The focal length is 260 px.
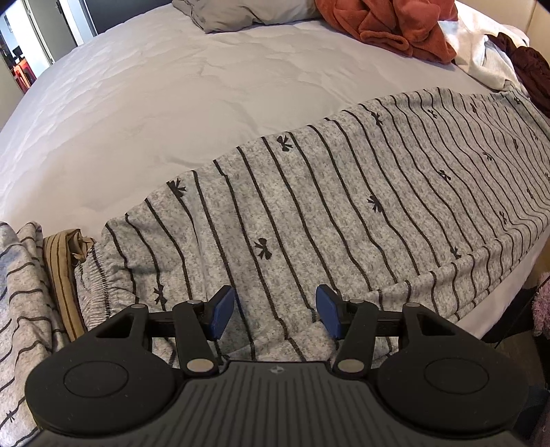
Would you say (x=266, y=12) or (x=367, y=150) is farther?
(x=266, y=12)

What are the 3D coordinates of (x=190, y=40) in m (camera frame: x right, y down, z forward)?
(-0.224, -0.481, 0.502)

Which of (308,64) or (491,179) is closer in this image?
(491,179)

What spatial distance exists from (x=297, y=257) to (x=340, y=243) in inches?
1.57

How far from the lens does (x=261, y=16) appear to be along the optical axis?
19.56 inches

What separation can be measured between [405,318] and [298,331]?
0.350 ft

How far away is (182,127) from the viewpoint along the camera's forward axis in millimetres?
320

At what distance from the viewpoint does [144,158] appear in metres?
0.297

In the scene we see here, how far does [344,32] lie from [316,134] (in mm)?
464

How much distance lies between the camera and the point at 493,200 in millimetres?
235

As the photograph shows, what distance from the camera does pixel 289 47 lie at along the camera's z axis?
438mm

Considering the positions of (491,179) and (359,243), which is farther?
(491,179)

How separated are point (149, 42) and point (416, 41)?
28.70 inches

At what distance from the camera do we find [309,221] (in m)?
0.223

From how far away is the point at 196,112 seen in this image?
1.097ft

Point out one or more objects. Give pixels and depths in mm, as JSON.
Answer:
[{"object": "bed", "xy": [172, 103], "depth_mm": 353}, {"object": "grey striped garment", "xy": [344, 213], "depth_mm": 230}]

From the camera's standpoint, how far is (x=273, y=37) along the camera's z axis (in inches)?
18.49

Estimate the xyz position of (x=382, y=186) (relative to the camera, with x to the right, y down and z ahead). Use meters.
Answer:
(0.107, -0.042, 0.246)
